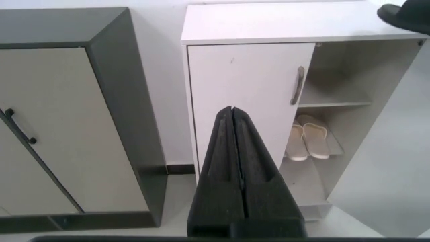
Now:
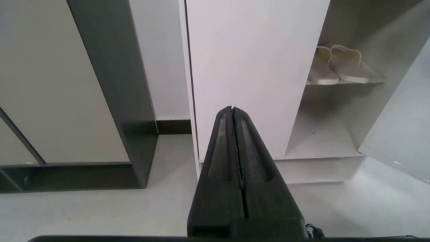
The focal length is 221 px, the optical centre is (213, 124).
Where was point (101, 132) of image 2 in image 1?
[130, 193]
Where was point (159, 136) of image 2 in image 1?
[168, 176]
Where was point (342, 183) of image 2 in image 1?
[317, 221]
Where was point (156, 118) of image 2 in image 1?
[166, 163]
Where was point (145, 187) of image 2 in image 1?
[159, 225]
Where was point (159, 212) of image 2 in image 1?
out of view
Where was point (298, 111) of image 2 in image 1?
[282, 162]
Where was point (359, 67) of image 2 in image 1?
[324, 142]
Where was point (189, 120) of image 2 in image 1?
[193, 164]
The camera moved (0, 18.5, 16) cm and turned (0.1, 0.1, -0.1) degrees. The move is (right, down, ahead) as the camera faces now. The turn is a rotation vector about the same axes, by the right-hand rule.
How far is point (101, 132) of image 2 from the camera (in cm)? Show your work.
Match in image 1: (130, 193)
Lens distortion: small
Corrected for the turn = (130, 193) rotated by (-0.1, -0.1, 0.1) degrees = (129, 193)
Parallax in y = 193 − 132 = 61 px
Pixels from centre = 193 − 124 = 69 px
Depth = (focal length × move down − pixels from centre × move ahead) ÷ parallax = (221 × 18.5 − 69 × 16) ÷ 61 = (4088.5 − 1104) ÷ 61 = 2984.5 ÷ 61 = 48.9 cm
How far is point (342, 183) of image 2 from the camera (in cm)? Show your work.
Match in image 1: (317, 221)
Lens distortion: small
Corrected for the turn = (317, 221) rotated by (-0.1, -0.1, 0.1) degrees = (316, 222)
Parallax in y = 222 − 183 = 39 px
Pixels from centre = 222 − 124 = 98 px
Depth = (focal length × move down − pixels from centre × move ahead) ÷ parallax = (221 × 18.5 − 98 × 16) ÷ 39 = (4088.5 − 1568) ÷ 39 = 2520.5 ÷ 39 = 64.6 cm
